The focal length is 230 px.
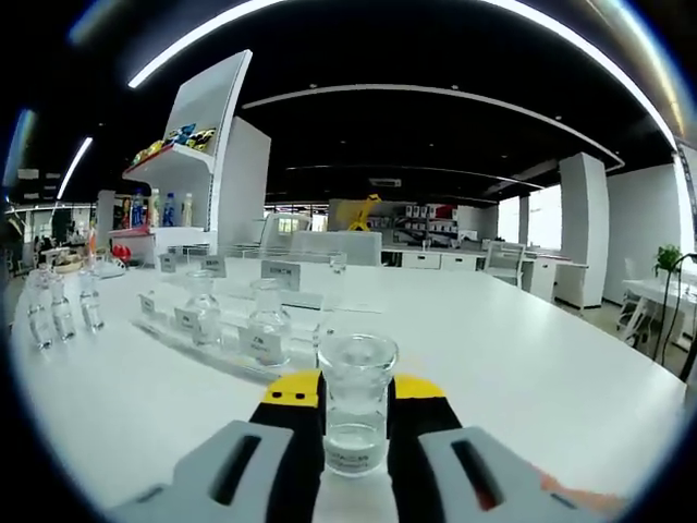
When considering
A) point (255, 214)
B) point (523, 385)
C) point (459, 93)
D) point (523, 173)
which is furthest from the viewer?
point (523, 173)

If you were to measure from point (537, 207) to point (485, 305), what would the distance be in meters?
5.287

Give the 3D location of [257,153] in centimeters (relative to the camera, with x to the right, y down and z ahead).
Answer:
(-160.7, -175.3, 313.5)

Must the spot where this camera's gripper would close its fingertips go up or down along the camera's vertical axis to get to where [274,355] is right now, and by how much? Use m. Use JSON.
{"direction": "down", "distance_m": 0.037}

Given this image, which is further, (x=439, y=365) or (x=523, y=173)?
(x=523, y=173)

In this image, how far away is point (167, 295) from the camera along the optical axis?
9.77 inches

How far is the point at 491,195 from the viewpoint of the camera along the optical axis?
4922 mm

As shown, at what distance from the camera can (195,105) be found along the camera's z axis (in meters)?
0.944

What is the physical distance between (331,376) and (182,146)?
1.141 m

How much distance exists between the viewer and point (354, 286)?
0.653 m

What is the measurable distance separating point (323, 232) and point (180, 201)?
0.864m

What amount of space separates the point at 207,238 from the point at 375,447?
119.6 centimetres

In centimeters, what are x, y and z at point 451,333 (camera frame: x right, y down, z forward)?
(14.6, 11.2, 32.8)

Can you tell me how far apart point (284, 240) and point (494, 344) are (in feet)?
5.014

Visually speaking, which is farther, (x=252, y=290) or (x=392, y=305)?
(x=392, y=305)

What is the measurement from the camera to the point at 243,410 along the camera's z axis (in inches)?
5.79

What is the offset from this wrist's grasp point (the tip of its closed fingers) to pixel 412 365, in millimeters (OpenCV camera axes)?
(51, 64, 116)

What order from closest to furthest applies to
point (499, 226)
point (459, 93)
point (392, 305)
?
1. point (392, 305)
2. point (459, 93)
3. point (499, 226)

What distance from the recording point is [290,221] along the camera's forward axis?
1.548m

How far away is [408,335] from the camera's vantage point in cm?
33.1

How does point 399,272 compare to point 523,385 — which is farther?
point 399,272

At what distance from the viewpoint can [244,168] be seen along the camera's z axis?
2888mm

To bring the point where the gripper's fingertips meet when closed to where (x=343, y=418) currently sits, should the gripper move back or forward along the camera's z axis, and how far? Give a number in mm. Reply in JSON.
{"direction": "back", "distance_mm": 32}

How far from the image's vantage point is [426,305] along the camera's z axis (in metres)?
0.481

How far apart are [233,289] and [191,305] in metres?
0.066

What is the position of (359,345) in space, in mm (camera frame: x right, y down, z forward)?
(1, 41, 109)

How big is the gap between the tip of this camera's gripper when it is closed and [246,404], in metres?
0.131
